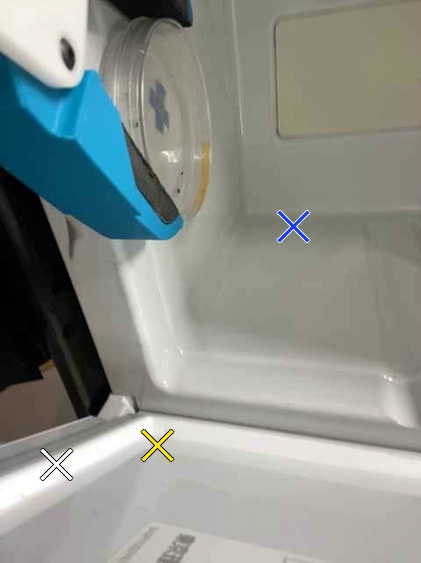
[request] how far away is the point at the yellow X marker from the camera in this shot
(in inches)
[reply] 7.6 in
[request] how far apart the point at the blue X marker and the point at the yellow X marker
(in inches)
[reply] 10.1 in
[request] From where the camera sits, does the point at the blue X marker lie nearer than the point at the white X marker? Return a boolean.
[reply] False
